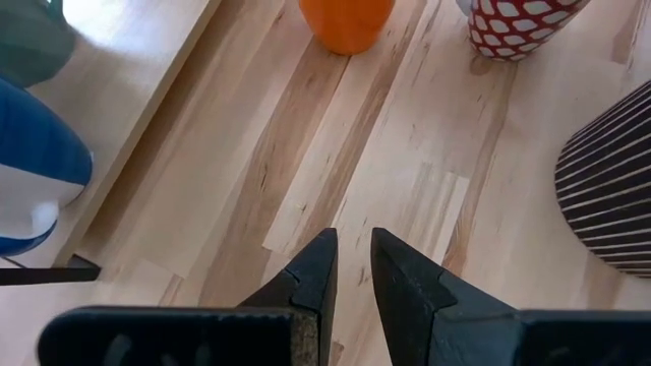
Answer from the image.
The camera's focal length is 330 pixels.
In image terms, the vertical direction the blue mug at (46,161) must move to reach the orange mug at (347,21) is up.
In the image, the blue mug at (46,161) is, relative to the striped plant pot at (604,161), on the left.
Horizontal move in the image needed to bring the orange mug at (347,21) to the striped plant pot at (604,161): right.
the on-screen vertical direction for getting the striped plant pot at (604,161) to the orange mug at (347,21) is up
